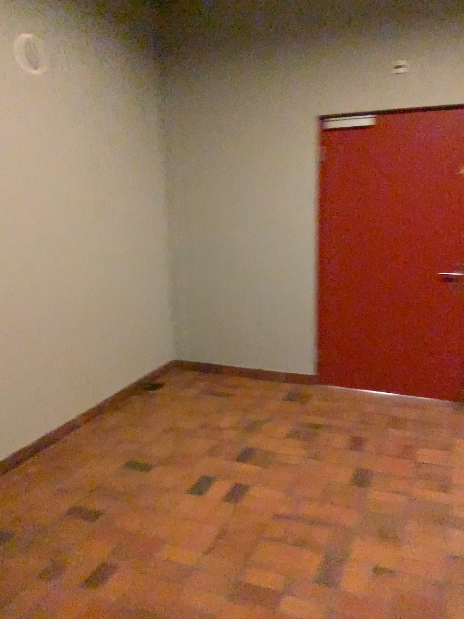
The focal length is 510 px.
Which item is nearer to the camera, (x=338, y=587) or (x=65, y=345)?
(x=338, y=587)

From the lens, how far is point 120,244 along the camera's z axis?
13.1ft

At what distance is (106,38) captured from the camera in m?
3.59

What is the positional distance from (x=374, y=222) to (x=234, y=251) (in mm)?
1198

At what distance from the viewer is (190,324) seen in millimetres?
4746

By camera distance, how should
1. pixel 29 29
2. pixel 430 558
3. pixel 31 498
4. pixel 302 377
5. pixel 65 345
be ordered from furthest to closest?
pixel 302 377, pixel 65 345, pixel 29 29, pixel 31 498, pixel 430 558

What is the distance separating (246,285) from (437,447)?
6.53 ft

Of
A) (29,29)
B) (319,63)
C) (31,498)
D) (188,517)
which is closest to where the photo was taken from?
(188,517)

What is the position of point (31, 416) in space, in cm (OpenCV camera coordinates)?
(-126, 72, 326)

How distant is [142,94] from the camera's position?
4180 millimetres

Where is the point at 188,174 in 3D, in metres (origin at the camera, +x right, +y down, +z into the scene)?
(-0.37, -1.11, 4.44)

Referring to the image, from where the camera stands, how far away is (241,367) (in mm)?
4676

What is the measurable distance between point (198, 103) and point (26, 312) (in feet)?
7.47

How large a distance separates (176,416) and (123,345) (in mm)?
751

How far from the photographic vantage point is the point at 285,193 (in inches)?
165

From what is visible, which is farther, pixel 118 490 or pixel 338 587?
pixel 118 490

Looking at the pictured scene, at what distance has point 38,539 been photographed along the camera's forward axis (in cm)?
246

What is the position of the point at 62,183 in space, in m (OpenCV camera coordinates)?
(-1.10, -0.77, 3.35)

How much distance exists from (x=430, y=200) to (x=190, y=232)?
199 cm

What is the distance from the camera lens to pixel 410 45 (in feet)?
11.9

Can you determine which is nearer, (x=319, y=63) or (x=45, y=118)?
(x=45, y=118)

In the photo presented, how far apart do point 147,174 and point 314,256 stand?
154 centimetres

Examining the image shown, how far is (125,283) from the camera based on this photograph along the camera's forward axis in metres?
4.09
